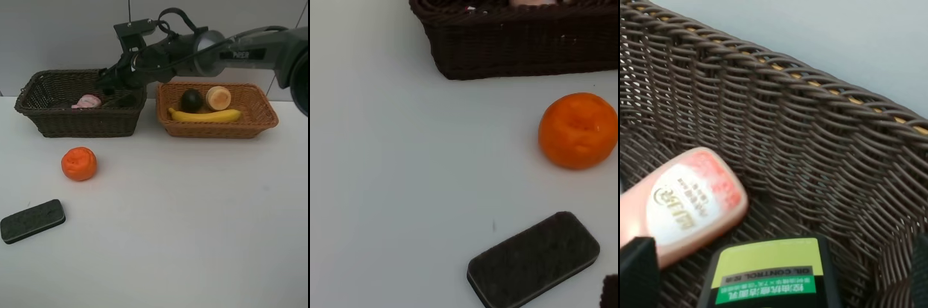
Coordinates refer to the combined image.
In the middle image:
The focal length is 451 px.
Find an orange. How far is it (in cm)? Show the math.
Pixel: (578, 131)
Edge pixels: (579, 93), (579, 169)
Size in the image = 169 - 93 = 76 px
Real size ≈ 7.4 cm
Depth = focal length · real size / size in the image = 451 · 7.4 / 76 = 43.9 cm
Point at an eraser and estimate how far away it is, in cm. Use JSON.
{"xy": [533, 262], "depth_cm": 37.8}
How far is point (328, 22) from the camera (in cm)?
58.0
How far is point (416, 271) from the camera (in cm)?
39.1
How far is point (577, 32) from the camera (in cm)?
46.9
